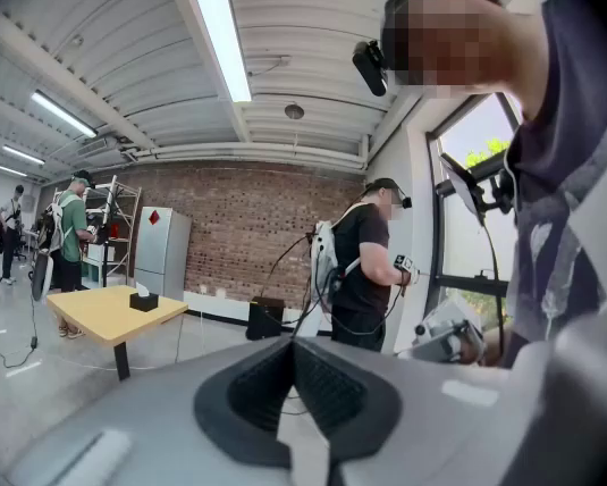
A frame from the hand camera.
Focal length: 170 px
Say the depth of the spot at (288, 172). About 2593 mm.
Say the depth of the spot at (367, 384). About 59 mm.
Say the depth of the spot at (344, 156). About 2188 mm.
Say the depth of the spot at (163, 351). About 1202 mm.
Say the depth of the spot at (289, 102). About 1769 mm.
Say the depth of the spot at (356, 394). About 59 mm.
